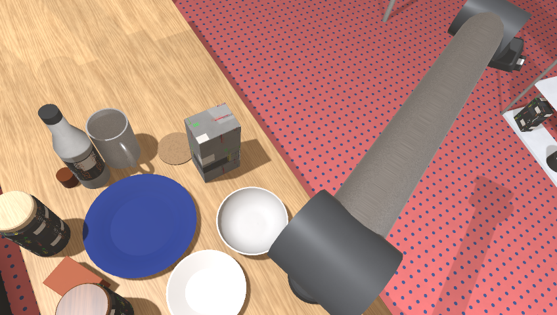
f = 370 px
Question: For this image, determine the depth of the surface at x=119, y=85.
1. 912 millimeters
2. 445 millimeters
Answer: 1. 912 millimeters

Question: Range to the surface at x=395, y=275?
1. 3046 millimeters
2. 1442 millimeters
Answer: 2. 1442 millimeters

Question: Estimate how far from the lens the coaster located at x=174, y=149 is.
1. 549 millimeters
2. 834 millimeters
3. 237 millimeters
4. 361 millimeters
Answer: 2. 834 millimeters

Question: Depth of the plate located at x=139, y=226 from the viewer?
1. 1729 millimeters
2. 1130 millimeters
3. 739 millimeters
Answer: 3. 739 millimeters

